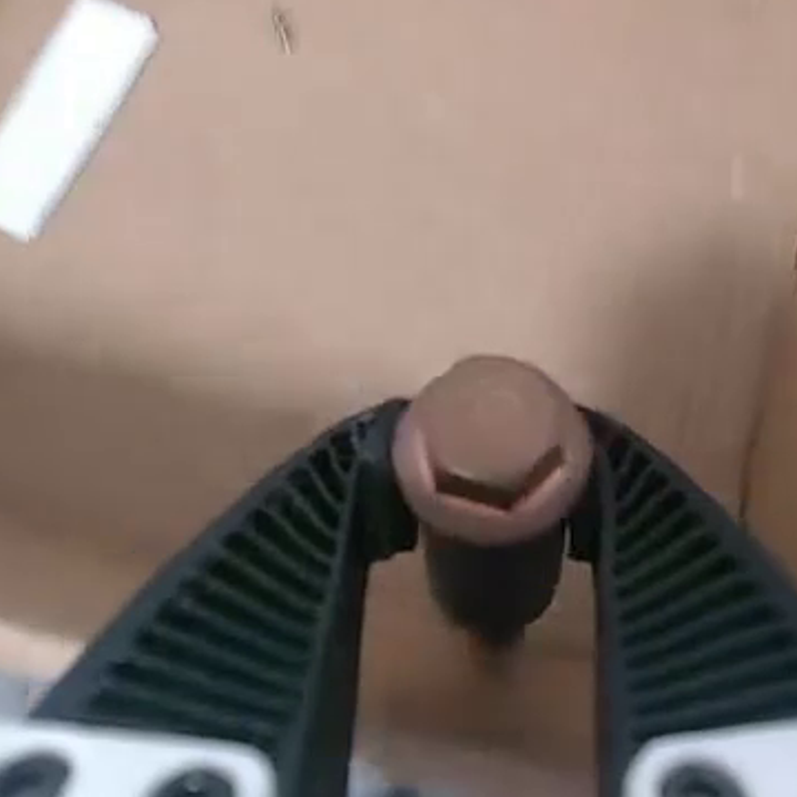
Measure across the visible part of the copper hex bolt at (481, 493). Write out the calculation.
Real size ≈ 1.9 cm
Opposite edges: (394, 468), (566, 519)
Size in the image = √((566 - 394)² + (519 - 468)²) = 179 px
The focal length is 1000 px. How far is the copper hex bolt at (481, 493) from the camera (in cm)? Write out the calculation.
Depth = focal length × real size / size in the image = 1000 × 1.9 / 179 = 10.6 cm
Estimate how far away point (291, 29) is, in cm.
20.5
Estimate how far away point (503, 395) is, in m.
0.11
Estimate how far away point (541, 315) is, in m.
0.19
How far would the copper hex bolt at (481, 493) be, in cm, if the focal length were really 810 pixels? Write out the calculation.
Depth = focal length × real size / size in the image = 810 × 1.9 / 179 = 8.6 cm
